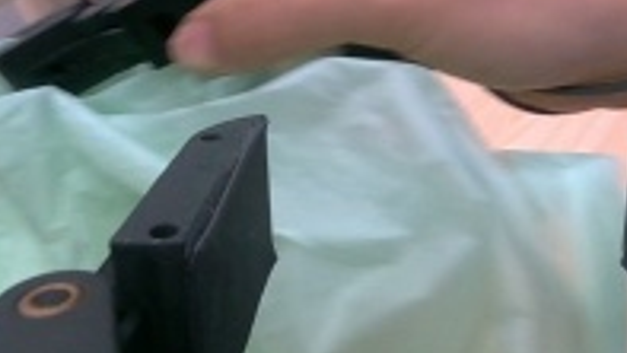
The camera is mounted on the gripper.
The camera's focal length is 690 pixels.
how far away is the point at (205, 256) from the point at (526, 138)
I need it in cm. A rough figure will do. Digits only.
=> 42
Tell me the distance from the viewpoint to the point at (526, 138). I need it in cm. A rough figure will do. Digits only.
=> 46
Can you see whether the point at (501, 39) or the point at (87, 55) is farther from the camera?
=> point at (87, 55)
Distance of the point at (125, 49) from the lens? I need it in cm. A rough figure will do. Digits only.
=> 20
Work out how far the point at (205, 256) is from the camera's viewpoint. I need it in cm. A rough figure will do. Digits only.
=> 8
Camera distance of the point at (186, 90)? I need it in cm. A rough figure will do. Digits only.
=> 20
